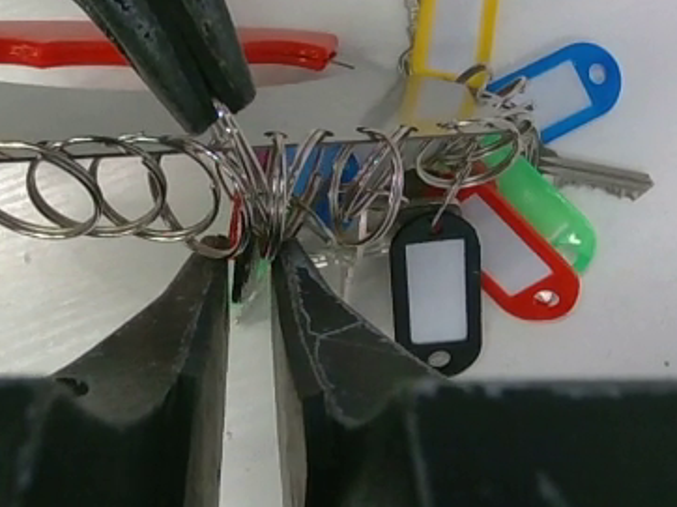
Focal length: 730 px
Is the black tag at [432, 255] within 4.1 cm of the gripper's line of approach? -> No
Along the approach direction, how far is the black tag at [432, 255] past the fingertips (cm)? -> 1.6 cm
